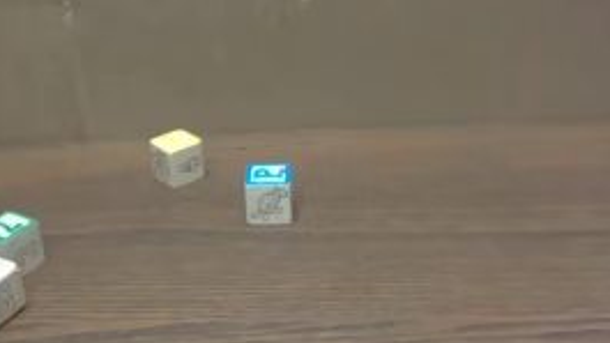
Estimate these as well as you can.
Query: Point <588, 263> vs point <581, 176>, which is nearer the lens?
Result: point <588, 263>
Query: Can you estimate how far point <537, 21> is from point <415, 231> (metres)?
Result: 0.222 metres
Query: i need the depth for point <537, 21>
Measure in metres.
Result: 0.613 metres
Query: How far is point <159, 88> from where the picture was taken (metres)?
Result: 0.621 metres
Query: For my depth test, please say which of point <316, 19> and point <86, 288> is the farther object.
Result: point <316, 19>
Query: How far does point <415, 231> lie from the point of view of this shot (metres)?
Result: 0.493 metres
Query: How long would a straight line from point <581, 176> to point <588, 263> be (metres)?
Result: 0.111 metres
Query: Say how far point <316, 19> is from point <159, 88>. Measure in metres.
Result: 0.141 metres
